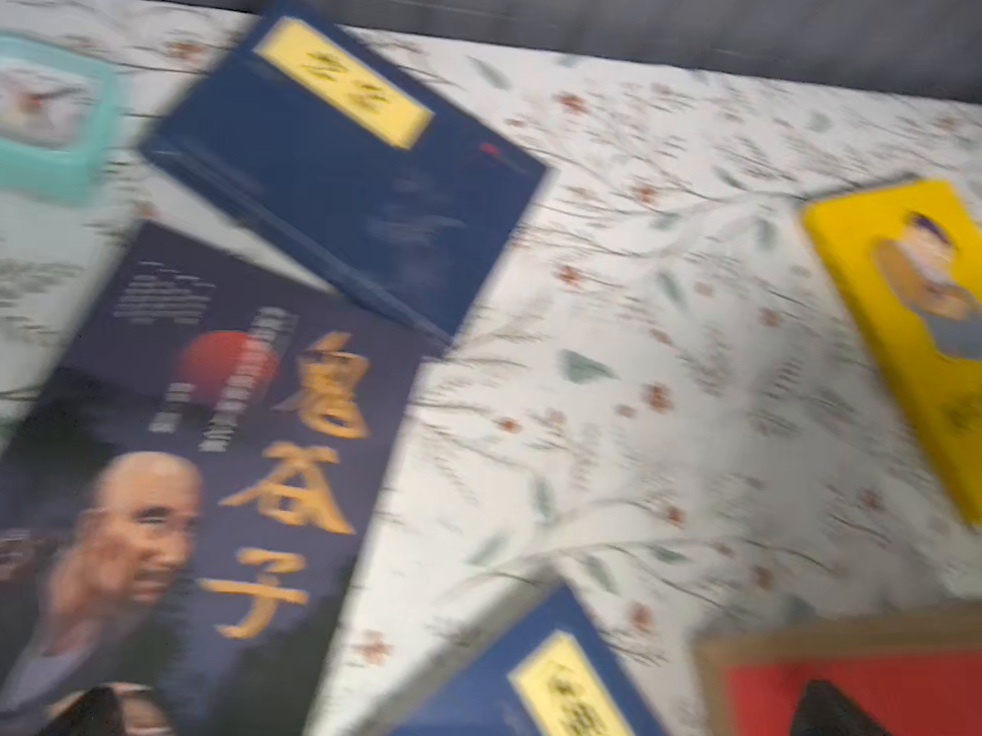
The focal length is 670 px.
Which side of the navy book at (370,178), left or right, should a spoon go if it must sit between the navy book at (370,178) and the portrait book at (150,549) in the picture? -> left
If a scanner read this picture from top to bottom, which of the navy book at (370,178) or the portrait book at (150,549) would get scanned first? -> the navy book
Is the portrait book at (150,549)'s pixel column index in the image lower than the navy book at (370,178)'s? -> yes
